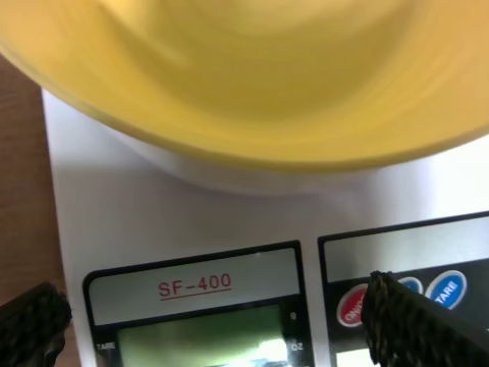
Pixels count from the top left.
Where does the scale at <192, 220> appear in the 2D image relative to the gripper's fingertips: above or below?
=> above
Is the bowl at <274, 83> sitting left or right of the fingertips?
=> right
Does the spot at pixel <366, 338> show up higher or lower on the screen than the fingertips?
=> lower
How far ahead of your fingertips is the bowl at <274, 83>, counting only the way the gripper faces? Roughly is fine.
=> 0.02 meters
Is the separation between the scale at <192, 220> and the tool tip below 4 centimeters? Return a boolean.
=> true
